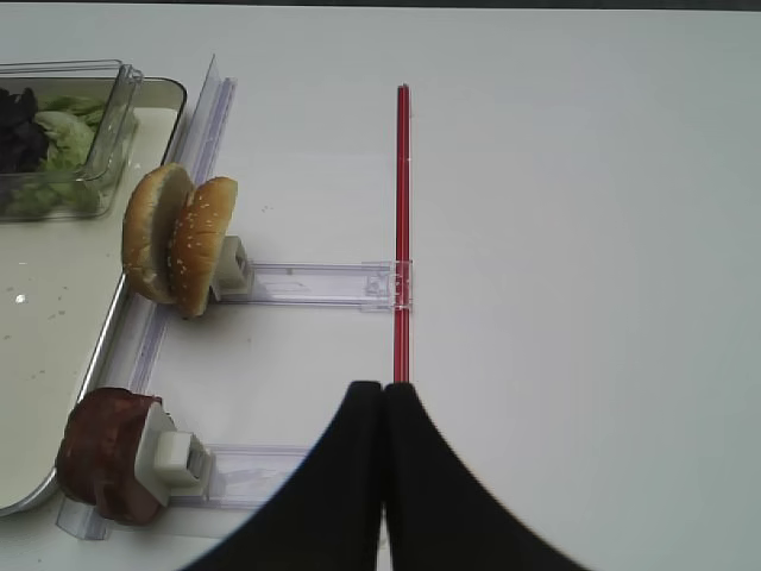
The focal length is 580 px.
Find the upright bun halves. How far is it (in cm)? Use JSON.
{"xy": [180, 244], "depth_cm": 33.5}
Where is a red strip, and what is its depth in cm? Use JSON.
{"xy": [403, 214], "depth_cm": 45.0}
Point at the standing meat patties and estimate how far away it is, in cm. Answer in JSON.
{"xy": [101, 470], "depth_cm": 27.5}
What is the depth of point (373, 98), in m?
0.535
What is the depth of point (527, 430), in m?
0.349
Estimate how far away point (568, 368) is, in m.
0.373
